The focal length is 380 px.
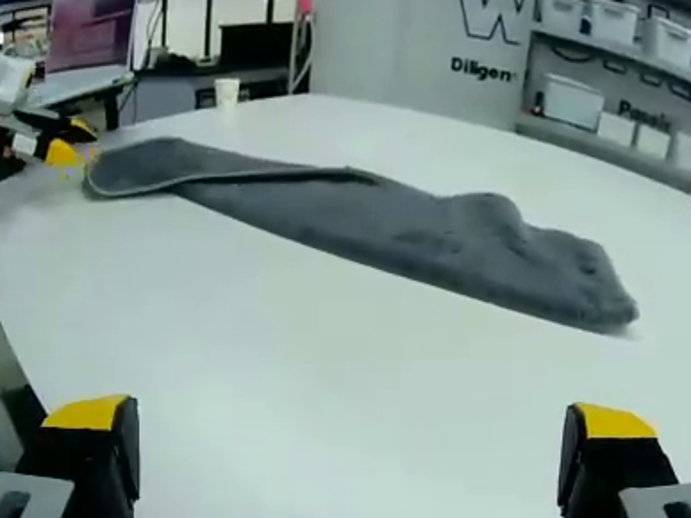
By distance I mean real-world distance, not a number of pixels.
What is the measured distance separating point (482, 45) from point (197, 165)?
2.58 m

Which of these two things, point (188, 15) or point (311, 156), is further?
point (188, 15)

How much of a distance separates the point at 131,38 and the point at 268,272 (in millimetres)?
641

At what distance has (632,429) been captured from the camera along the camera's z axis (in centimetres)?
7.3

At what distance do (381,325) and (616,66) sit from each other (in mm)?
2802

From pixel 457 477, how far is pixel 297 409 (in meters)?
0.09

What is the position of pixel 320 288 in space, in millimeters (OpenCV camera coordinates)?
(-19, 23, 296)

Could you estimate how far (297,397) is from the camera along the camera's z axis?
20.4 cm

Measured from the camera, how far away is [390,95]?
2748 mm

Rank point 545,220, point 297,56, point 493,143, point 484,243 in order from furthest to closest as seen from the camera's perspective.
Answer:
point 297,56, point 493,143, point 545,220, point 484,243

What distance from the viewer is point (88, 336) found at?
21.6 centimetres

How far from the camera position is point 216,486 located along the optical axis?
14.9cm

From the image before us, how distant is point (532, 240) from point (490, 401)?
221mm

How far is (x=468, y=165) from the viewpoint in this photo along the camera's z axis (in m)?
0.64

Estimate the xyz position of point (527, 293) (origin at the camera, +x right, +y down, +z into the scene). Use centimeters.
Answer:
(15.5, 3.2, 29.6)

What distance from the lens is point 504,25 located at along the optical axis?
214.3 centimetres

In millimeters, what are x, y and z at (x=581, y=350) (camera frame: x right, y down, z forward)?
(182, 74, 245)

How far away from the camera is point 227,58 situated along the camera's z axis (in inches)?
139.69

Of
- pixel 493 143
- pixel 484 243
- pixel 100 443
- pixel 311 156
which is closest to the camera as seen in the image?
pixel 100 443

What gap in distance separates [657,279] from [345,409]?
1.347 feet

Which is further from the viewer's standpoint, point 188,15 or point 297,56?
point 188,15

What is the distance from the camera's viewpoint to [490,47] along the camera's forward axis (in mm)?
2270
